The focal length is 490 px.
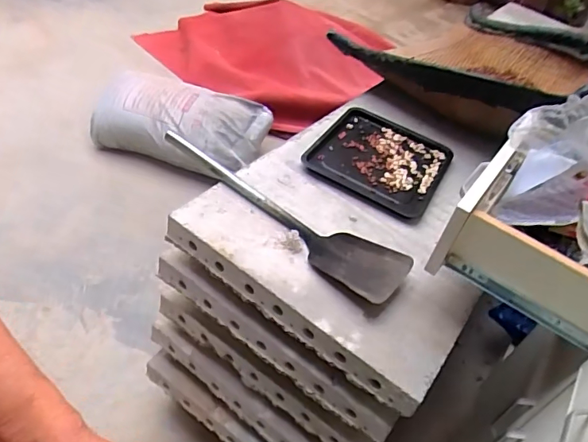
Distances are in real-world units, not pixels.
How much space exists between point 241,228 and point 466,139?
25.30 inches

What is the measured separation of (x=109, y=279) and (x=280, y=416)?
0.752m

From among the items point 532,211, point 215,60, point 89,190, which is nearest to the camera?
point 532,211

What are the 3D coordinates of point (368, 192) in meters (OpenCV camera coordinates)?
(0.145, -0.055, 0.950)

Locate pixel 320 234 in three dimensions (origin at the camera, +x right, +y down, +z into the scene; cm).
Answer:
(4.6, 2.4, 83.5)

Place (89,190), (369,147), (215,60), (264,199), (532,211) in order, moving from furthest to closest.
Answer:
(215,60), (89,190), (369,147), (264,199), (532,211)

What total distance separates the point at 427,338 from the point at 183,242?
1.367 feet

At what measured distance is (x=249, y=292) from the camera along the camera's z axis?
76.4cm

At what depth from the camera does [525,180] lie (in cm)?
77.6

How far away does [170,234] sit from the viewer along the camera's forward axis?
0.822m

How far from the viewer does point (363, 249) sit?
0.820m

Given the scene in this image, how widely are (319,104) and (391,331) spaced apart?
65.16 inches

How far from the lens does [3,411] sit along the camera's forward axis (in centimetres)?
25.4

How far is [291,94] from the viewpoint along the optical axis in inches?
87.38

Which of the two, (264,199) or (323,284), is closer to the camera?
(323,284)

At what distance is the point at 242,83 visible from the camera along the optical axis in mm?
2221

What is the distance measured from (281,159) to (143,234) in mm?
878

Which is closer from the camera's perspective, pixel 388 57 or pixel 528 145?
pixel 528 145

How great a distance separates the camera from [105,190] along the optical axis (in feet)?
5.731

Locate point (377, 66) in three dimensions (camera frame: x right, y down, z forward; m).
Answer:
(0.196, -0.365, 1.148)

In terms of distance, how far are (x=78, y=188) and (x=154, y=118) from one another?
0.367m

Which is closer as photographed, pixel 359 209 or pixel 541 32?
pixel 359 209

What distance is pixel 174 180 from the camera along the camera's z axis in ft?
6.036
